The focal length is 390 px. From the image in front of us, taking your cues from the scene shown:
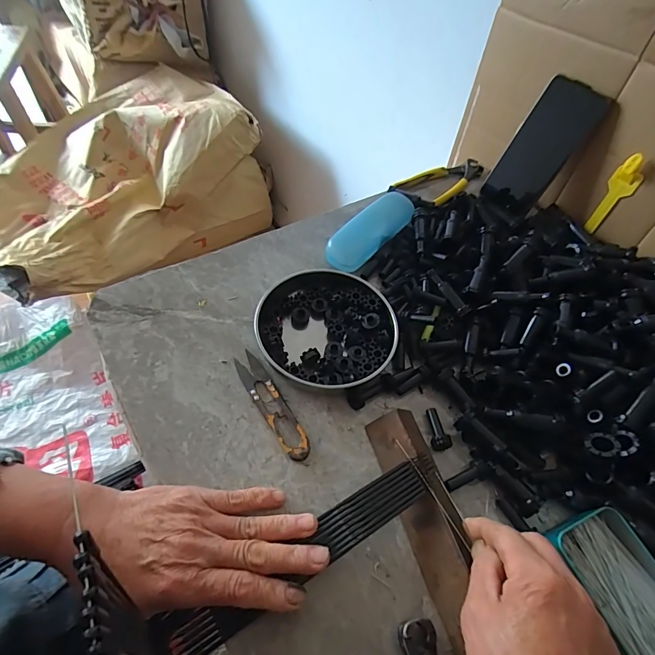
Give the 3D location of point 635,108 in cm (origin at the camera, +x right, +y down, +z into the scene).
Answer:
(36.7, -26.0, 46.9)

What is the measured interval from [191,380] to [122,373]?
0.064 metres

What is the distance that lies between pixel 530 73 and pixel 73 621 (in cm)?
87.9

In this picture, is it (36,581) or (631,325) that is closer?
(631,325)

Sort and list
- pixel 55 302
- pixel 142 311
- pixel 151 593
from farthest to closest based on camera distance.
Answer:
pixel 55 302
pixel 142 311
pixel 151 593

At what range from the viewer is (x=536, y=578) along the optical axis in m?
0.221

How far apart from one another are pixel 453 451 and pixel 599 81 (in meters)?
0.485

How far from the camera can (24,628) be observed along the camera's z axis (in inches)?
15.91

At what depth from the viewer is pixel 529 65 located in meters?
0.545

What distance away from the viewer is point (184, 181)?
1.046 metres

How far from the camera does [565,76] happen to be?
0.504 m

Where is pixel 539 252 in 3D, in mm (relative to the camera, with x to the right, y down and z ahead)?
(258, -92, 481)

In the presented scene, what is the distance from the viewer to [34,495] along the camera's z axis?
27.0 cm

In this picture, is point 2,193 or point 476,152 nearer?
point 476,152

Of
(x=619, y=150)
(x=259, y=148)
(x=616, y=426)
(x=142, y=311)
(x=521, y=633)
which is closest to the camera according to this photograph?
(x=521, y=633)

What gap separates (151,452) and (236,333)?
0.137 meters

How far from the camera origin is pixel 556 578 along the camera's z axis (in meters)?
0.221

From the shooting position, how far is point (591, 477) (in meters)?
0.346

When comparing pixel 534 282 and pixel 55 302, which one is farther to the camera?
pixel 55 302

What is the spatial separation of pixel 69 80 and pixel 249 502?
2.236 m

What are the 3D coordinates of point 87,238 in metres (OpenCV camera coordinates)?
(-0.607, -0.224, 0.997)

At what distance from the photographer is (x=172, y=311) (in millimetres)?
417

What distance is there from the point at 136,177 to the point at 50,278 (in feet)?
1.382
